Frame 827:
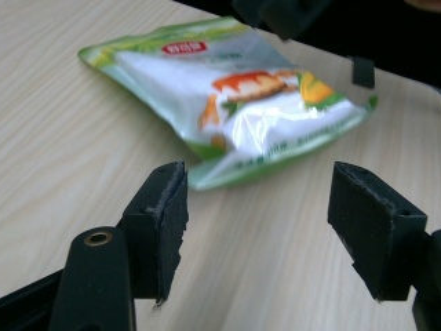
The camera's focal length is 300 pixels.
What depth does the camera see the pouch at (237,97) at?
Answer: 164 millimeters
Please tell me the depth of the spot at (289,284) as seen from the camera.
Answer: 160 millimeters
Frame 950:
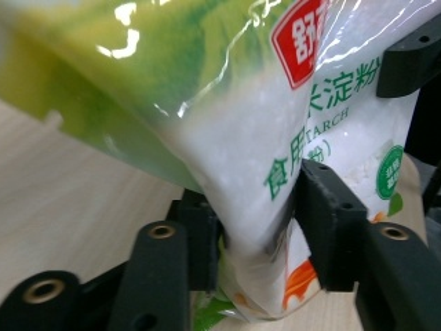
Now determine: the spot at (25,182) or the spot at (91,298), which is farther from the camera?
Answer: The spot at (25,182)
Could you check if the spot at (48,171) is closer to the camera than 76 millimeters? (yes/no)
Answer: No
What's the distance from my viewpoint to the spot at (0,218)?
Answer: 145 millimeters
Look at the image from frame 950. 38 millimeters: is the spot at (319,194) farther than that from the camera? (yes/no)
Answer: Yes
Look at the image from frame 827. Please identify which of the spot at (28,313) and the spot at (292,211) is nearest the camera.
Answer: The spot at (28,313)
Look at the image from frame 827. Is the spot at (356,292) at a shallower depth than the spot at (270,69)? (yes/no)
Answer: Yes
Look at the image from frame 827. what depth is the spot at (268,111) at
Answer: 162 millimeters
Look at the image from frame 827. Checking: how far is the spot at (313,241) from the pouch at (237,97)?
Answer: 96 millimeters
